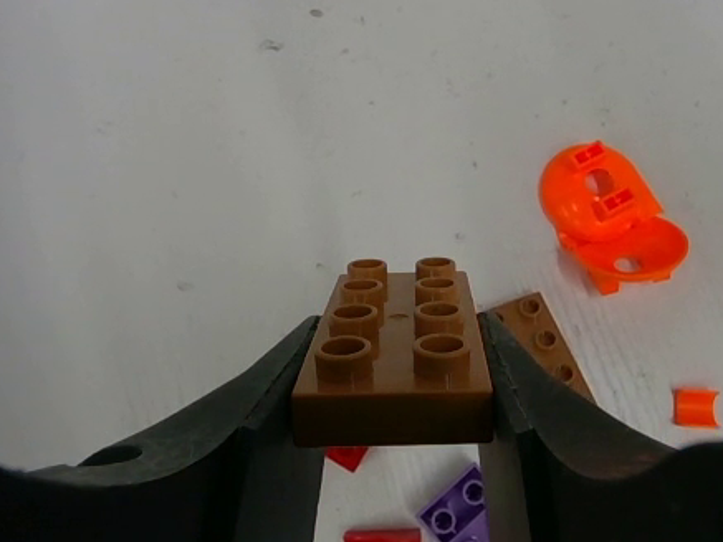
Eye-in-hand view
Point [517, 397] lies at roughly 0.09 m from the camera.
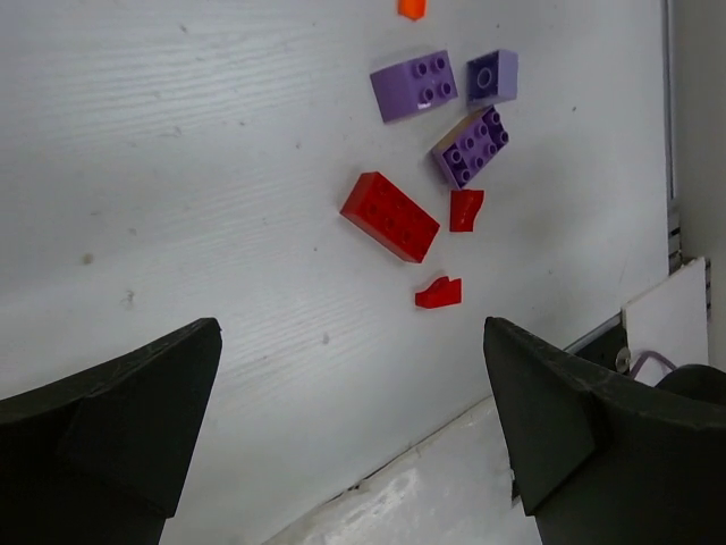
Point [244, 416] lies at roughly 0.27 m from the camera.
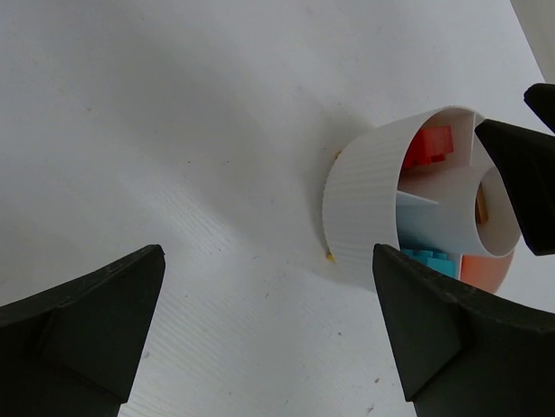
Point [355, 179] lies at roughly 0.24 m from the camera.
